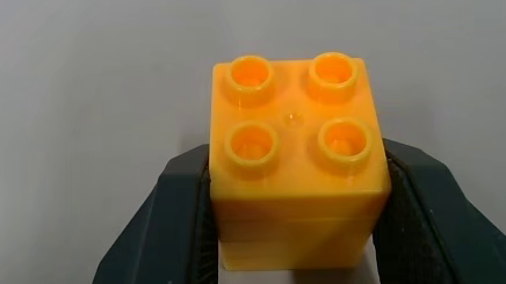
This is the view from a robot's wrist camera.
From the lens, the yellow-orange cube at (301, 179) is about 8 centimetres away.
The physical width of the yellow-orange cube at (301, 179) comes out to 3 centimetres.
